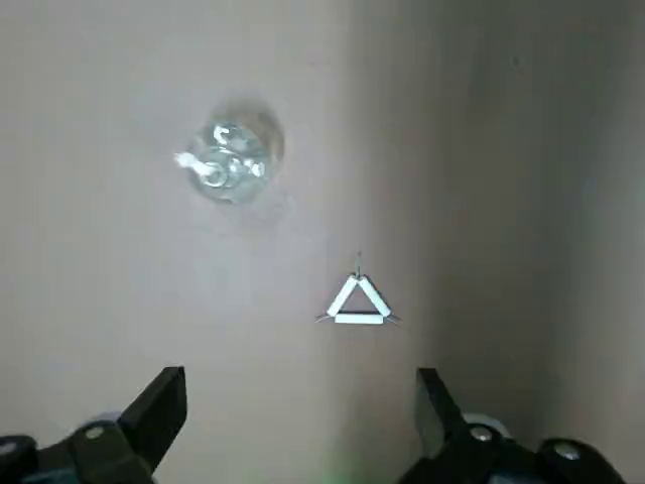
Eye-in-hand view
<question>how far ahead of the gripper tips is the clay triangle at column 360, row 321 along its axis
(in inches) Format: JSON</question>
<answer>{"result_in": 11.9}</answer>
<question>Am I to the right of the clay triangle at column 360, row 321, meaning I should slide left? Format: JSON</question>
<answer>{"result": false}</answer>
